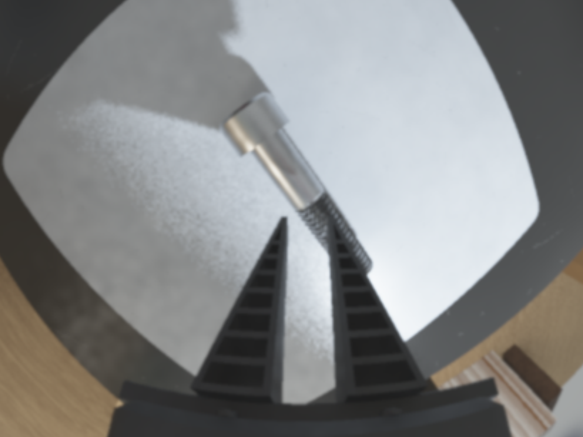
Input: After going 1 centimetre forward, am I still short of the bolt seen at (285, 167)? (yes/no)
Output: yes
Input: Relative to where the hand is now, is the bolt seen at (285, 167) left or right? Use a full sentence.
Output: To grasp the bolt seen at (285, 167), the jaws have to slide left.
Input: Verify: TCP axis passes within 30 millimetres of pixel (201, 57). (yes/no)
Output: no
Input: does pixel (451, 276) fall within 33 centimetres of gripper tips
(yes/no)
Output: yes
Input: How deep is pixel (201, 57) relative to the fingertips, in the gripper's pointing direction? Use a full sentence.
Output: The fingertips would come level with pixel (201, 57) after a forward move of 2.6 inches.
